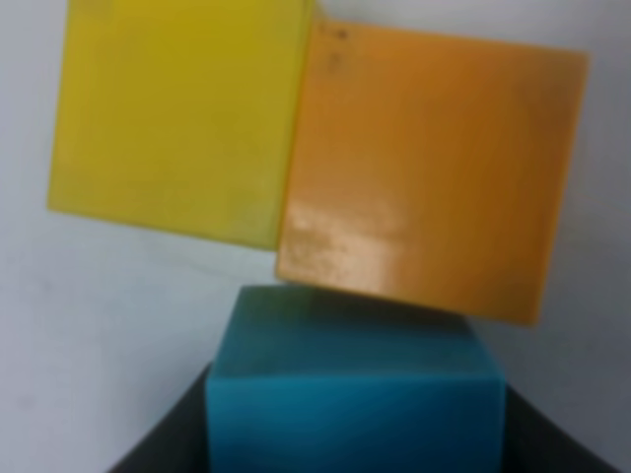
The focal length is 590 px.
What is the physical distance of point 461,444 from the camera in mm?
89

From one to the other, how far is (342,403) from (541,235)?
0.123ft

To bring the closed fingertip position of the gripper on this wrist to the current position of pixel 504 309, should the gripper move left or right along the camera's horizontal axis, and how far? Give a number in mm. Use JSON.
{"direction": "right", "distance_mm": 23}

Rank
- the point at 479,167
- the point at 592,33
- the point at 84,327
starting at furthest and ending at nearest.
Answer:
the point at 84,327 → the point at 592,33 → the point at 479,167

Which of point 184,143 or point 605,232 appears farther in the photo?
point 605,232

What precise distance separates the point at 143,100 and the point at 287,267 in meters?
0.03

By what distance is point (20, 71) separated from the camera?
14.2cm

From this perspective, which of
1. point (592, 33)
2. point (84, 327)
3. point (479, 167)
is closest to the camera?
point (479, 167)

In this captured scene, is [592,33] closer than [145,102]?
No

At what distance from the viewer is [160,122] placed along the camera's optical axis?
3.52 inches

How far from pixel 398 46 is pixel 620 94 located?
0.06 meters

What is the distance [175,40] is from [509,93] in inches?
1.93

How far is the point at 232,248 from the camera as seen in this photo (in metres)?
0.13

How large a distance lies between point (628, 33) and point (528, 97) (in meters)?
0.05

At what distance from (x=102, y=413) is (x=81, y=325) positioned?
41 mm

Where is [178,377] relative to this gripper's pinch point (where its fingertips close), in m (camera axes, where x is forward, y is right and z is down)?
(0.017, -0.036, 0.001)

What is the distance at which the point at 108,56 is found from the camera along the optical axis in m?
0.09

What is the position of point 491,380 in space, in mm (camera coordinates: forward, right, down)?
(88, 26, 21)

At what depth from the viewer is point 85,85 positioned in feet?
0.29

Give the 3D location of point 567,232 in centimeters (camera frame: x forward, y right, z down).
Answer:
(12.1, 5.1, -0.2)

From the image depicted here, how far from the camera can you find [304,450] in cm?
8.9

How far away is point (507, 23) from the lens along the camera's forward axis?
12.2cm

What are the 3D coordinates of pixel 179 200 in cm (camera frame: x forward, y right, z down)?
(9.0, -2.0, -0.6)

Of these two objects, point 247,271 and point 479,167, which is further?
point 247,271

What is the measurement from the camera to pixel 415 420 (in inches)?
3.48

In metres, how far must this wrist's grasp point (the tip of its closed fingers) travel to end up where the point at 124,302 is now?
0.06

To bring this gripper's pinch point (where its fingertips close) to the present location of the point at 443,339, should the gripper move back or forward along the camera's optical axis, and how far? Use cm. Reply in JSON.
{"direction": "back", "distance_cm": 2.1}
